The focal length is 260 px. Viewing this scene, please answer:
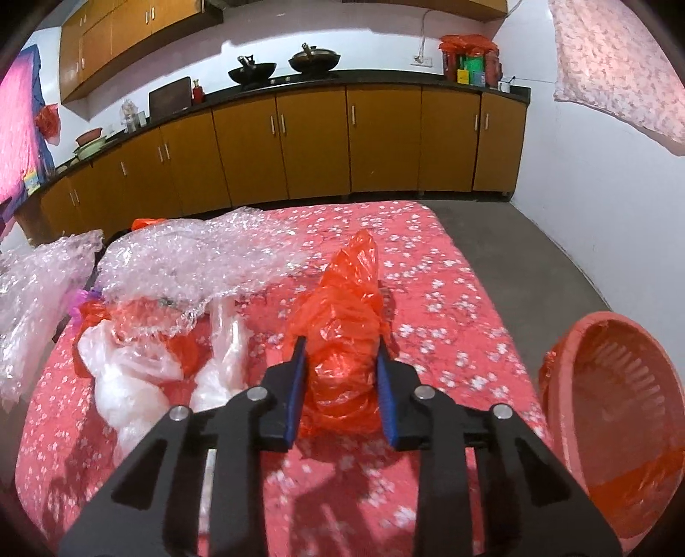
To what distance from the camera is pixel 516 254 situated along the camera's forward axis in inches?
43.27

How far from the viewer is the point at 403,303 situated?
0.742ft

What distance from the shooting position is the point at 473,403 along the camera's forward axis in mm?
148

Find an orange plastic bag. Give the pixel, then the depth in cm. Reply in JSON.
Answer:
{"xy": [342, 317], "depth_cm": 11.6}

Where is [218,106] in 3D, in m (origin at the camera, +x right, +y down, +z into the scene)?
(-0.679, -0.968, 1.111)

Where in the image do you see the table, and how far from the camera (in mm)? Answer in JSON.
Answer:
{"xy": [450, 300], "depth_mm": 224}

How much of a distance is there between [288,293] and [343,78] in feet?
4.42

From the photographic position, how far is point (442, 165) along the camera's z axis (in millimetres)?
1401

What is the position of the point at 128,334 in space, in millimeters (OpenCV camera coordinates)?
(-151, 39, 138)

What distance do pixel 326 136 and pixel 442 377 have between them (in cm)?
142.3

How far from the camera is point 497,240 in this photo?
3.913ft

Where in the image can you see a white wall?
(600, 193)

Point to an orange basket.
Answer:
(617, 420)

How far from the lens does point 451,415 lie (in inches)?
2.57

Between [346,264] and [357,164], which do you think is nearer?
[346,264]

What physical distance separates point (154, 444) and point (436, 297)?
0.753 ft

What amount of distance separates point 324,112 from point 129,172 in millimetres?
1372

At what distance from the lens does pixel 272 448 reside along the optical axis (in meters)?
0.06

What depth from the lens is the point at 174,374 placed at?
15.0cm

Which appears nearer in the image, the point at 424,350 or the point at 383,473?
the point at 383,473

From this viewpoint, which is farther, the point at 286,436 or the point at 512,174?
the point at 512,174
